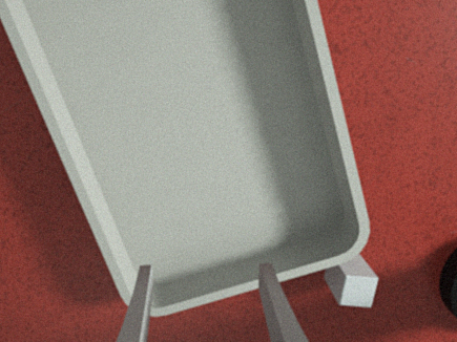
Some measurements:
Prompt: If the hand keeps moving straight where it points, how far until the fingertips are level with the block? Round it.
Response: I'd say 15cm.

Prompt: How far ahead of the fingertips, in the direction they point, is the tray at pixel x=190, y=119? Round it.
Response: The tray: 19cm.

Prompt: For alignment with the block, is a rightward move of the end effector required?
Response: Yes.

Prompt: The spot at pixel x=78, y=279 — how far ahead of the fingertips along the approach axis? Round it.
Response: I'd say 19cm.

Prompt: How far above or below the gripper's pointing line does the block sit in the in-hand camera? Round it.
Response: Moving 11cm down aligns it.

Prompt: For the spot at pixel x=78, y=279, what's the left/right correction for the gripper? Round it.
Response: It's 10cm to the left.

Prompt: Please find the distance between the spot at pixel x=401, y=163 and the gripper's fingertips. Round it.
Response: Estimated at 25cm.

